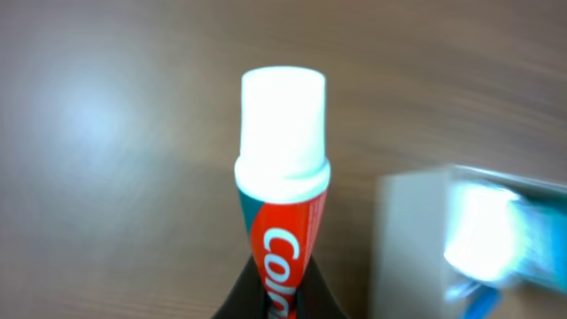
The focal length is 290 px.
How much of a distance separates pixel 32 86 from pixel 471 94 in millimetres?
428

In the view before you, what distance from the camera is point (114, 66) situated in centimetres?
24.8

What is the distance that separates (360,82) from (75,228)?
11.36 inches

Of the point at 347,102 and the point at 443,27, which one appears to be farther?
the point at 443,27

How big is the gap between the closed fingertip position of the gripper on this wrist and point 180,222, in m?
0.179

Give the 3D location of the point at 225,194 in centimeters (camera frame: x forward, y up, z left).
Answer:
(25.8, -3.0, 5.2)

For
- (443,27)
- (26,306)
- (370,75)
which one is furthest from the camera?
(443,27)

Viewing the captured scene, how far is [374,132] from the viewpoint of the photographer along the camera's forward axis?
0.961 feet

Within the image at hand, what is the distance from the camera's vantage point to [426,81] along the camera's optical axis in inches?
12.21

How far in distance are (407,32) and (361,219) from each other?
0.207 metres

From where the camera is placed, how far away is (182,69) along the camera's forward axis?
25.9 centimetres

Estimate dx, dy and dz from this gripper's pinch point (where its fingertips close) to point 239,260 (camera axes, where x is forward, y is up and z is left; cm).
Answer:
(16.1, -5.6, 3.8)

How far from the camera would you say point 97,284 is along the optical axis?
0.232 metres

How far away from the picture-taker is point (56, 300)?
226mm

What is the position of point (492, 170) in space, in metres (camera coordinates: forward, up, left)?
(0.319, -0.011, -0.233)

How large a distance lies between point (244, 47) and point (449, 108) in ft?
0.749

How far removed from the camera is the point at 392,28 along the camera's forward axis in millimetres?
307

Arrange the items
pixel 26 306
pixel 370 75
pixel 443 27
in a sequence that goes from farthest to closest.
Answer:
1. pixel 443 27
2. pixel 370 75
3. pixel 26 306

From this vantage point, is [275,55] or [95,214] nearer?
[95,214]

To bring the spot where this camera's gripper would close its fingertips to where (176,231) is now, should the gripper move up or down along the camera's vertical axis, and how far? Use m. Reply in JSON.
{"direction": "down", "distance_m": 0.028}

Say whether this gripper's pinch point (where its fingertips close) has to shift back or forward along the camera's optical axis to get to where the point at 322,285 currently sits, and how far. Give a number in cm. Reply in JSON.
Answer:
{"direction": "back", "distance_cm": 2.8}

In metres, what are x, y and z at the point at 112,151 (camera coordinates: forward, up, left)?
(0.243, 0.008, 0.145)

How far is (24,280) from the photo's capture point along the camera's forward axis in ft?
0.730

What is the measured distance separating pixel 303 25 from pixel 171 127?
162 mm

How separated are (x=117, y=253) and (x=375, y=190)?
0.788 ft

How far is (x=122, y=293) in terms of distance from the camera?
0.773 ft
